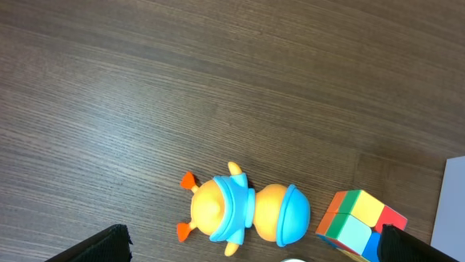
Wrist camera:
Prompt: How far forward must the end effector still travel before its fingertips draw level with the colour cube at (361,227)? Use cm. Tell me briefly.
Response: 9.5cm in the pointing direction.

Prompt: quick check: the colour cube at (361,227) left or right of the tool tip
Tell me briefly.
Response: Right, I think.

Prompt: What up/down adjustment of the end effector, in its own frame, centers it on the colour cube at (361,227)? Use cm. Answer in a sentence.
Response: Go 8.6cm down.

